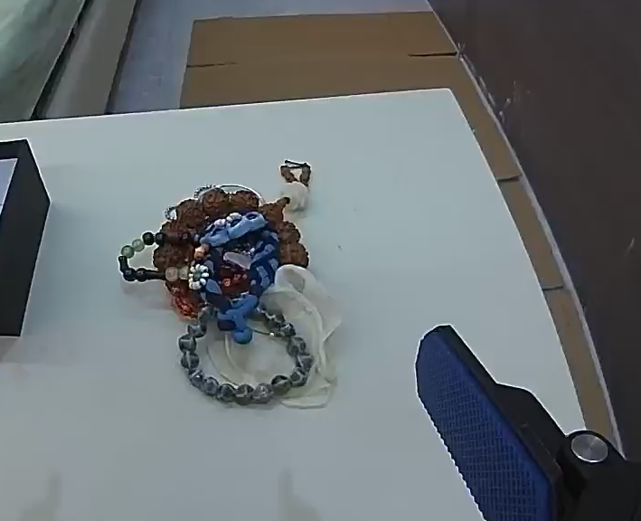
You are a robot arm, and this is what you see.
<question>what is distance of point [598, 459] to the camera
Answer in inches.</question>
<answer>roughly 2.9in</answer>
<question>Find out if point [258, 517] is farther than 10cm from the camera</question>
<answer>yes</answer>
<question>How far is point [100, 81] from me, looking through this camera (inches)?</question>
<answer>roughly 37.8in</answer>
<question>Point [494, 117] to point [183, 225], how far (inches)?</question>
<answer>roughly 39.5in</answer>
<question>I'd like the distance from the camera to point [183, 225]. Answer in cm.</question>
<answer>roughly 34.6cm</answer>
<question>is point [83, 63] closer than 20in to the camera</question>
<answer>no</answer>
